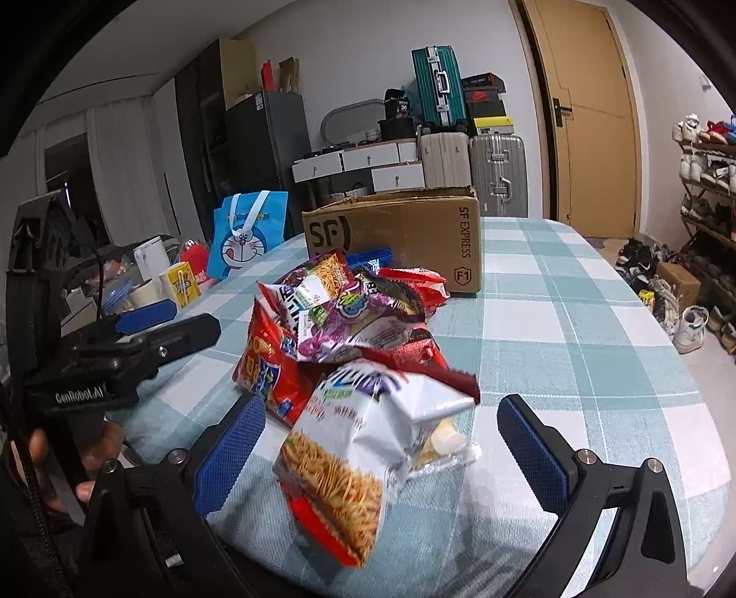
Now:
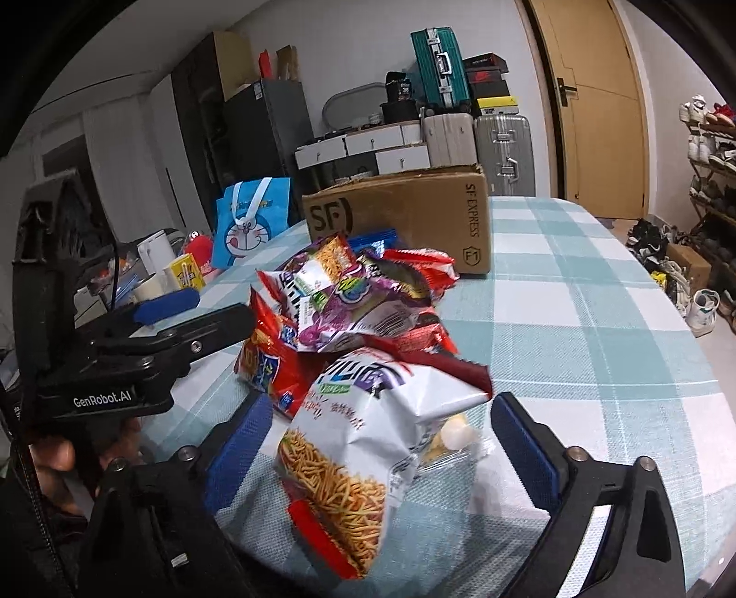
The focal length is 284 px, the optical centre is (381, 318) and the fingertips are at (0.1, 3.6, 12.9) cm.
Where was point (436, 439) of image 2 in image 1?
[427, 444]
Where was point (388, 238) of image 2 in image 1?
[384, 257]
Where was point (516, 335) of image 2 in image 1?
[503, 351]
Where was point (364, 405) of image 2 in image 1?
[365, 408]
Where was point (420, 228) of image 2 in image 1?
[415, 248]
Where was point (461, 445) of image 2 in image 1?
[450, 450]
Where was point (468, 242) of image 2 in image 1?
[460, 262]
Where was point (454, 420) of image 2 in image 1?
[444, 426]
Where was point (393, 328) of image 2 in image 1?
[389, 342]
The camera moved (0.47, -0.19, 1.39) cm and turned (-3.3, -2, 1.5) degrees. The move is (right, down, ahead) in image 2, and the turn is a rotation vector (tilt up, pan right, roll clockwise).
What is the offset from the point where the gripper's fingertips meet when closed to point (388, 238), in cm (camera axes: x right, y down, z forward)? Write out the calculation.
Match in image 1: (384, 257)
Lens distortion: small
Corrected for the turn = (384, 257) rotated by (3.3, 2, -1.5) degrees = (392, 239)
Parallax in x = 392 − 388 = 4 px, too small to triangulate
Depth ≈ 31.0 cm
Right of the camera ≈ 0.8 cm
Down from the camera ≈ -8.9 cm
Offset = (right, down, depth) − fingertips = (0.8, -8.9, 31.0) − (0.1, 3.6, 12.9) = (0.7, -12.5, 18.1) cm
Between the fingers? no
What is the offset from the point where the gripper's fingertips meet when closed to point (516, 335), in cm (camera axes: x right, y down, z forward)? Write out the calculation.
Match in image 1: (503, 351)
Lens distortion: small
Corrected for the turn = (503, 351) rotated by (3.3, 2, -1.5) degrees = (515, 332)
Parallax in y = 332 − 335 = -3 px, too small to triangulate
Depth ≈ 22.7 cm
Right of the camera ≈ 11.8 cm
Down from the camera ≈ 1.5 cm
Offset = (right, down, depth) − fingertips = (11.8, 1.5, 22.7) − (0.1, 3.6, 12.9) = (11.7, -2.1, 9.8) cm
Between the fingers? no
